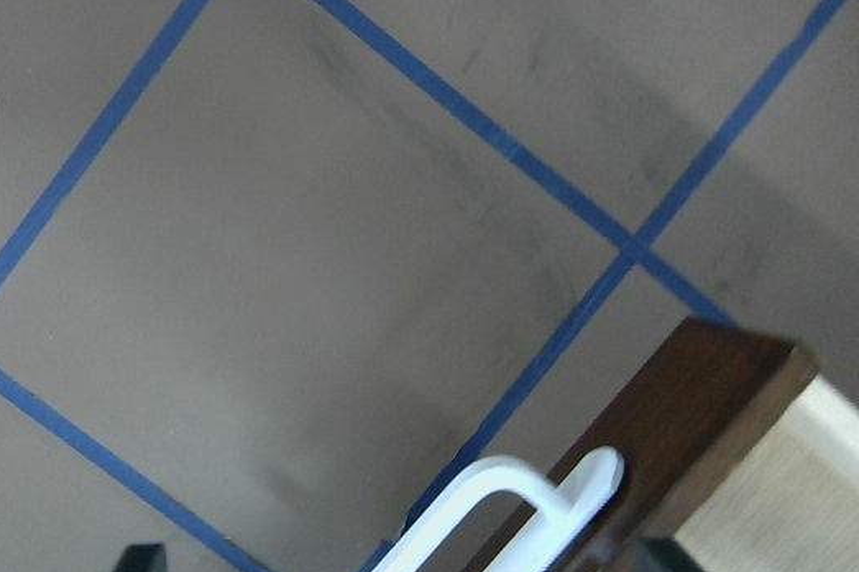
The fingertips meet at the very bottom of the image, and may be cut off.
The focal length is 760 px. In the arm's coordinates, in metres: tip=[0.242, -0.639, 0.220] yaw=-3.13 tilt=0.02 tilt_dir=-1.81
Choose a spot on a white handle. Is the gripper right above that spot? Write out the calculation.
White handle: pixel (565, 507)
Spot straight below the gripper: (360, 361)
Error right in the image ≈ 0.059 m
Error up in the image ≈ -0.019 m
Image right, in the arm's axes = (cos(yaw), sin(yaw)) = (cos(-3.13), sin(-3.13)) = (-1.000, -0.012)
Image up, in the arm's axes = (-sin(yaw), cos(yaw)) = (0.012, -1.000)
Move = error right × image right + error up × image up = 0.059 × (-1.000, -0.012) + (-0.019) × (0.012, -1.000) = (-0.059, 0.018) m
Goal = tip + move = (0.242, -0.639) + (-0.059, 0.018) = (0.183, -0.621) m
Distance to move = √((-0.059)² + 0.018²) = 0.062 m
Lined up (within 0.02 m)? 0.062 ≥ 0.02, so no
